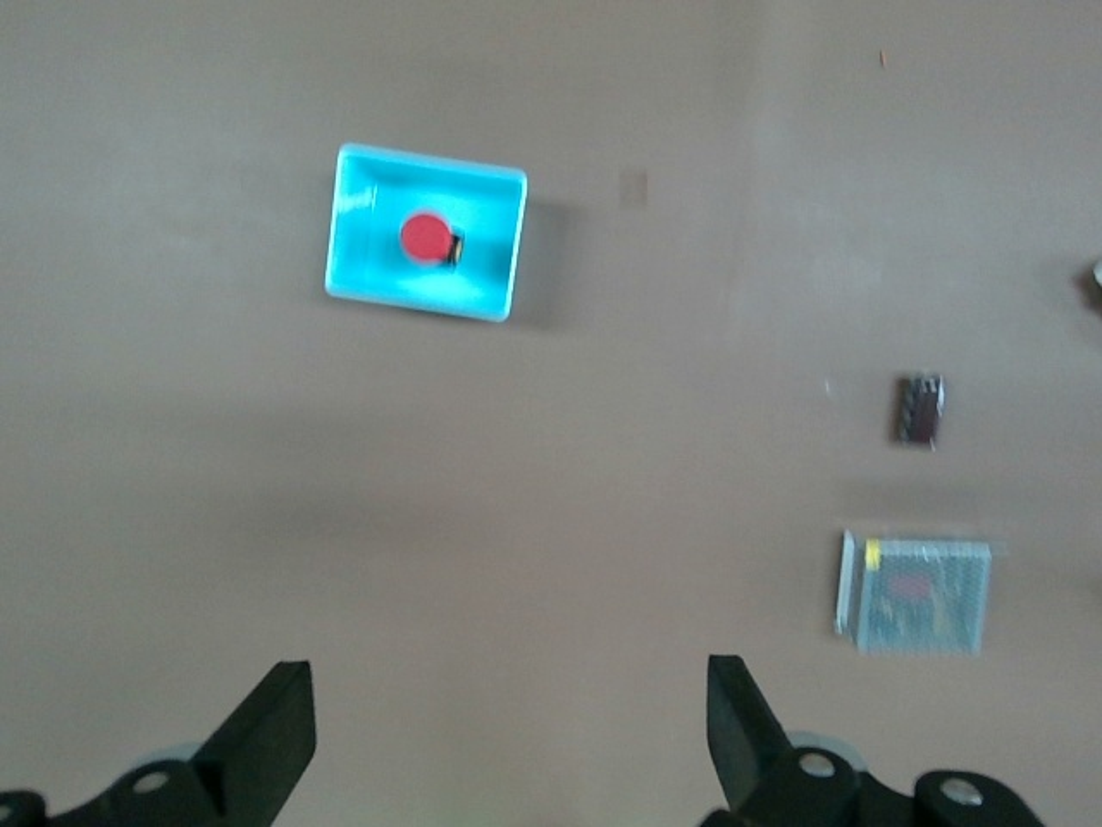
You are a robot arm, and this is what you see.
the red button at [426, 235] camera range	20 in
